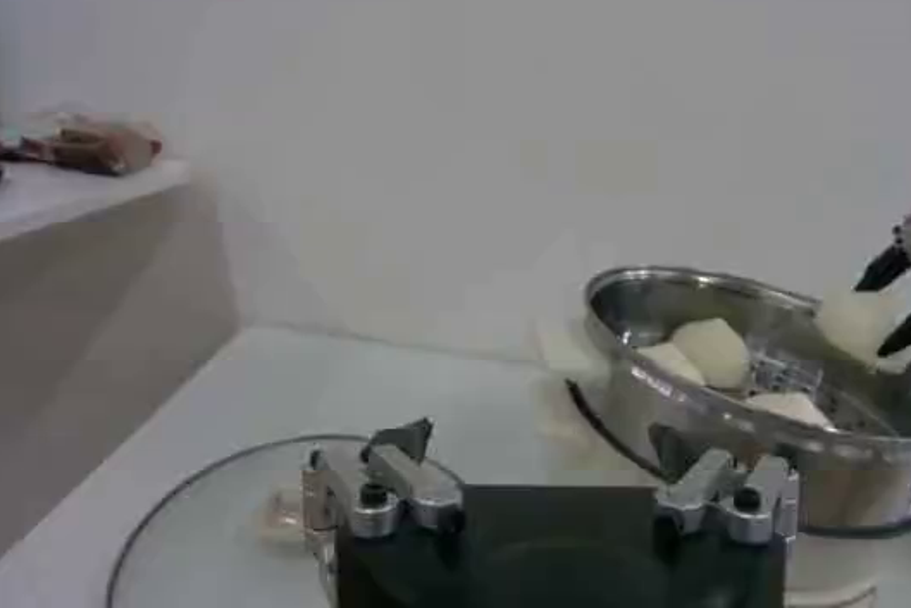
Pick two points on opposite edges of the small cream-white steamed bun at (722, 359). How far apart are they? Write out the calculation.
Actual size: about 6.9 cm
Edge pixels: (692, 323), (743, 384)
Size in the image = sqrt((743 - 692)^2 + (384 - 323)^2) = 80 px
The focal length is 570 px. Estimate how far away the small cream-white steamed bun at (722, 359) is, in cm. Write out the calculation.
Distance from the camera = focal length * actual size / size in the image = 570 * 6.9 / 80 = 49.2 cm
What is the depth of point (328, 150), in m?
0.694
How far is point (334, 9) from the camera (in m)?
0.633
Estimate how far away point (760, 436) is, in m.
0.324
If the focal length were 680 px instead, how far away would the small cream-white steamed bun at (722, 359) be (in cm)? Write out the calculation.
Distance from the camera = focal length * actual size / size in the image = 680 * 6.9 / 80 = 58.6 cm
